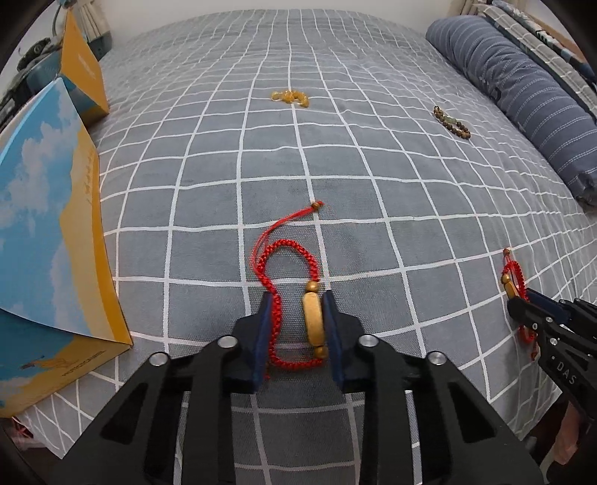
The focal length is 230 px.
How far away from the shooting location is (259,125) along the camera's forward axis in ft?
0.650

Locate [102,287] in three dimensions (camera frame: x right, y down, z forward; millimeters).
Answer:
(-126, 27, 107)

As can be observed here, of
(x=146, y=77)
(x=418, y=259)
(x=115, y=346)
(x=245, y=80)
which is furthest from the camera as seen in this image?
(x=146, y=77)

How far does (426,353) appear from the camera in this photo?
0.110 metres

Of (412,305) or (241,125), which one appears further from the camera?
(241,125)

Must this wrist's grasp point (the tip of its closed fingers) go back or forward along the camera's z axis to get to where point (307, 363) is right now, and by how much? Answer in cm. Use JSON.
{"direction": "back", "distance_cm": 2.1}

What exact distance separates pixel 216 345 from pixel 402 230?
135 millimetres

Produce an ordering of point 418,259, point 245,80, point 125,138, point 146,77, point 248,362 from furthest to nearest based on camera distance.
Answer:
point 146,77 → point 245,80 → point 125,138 → point 418,259 → point 248,362

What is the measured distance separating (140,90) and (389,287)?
50.1cm

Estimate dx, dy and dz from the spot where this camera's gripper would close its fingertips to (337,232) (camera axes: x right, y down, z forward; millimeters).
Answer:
(26, -42, 14)

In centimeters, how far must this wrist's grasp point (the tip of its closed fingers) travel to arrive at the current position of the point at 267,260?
3.1

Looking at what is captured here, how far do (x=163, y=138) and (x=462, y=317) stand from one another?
30.0 cm

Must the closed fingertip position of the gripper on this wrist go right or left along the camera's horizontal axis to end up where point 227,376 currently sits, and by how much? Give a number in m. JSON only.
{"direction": "left", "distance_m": 0.022}

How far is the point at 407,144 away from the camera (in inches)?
7.72

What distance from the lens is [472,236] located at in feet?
0.497

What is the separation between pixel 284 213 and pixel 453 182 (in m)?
0.167

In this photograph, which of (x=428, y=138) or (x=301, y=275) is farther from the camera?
(x=428, y=138)

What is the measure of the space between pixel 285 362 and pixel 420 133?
0.260 m

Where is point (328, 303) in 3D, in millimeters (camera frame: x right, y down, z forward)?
(15, 27, 103)

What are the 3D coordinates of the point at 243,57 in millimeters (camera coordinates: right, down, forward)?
(-109, -387, 346)

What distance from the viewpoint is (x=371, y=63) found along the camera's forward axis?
0.363 metres

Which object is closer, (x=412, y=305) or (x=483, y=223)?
(x=412, y=305)

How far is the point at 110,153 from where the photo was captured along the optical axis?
7.03 inches

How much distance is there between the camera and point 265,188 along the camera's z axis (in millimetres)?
157

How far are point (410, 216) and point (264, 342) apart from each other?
0.437 feet

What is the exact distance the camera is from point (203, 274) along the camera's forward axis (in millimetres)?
129

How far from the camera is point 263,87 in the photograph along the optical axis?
0.822ft
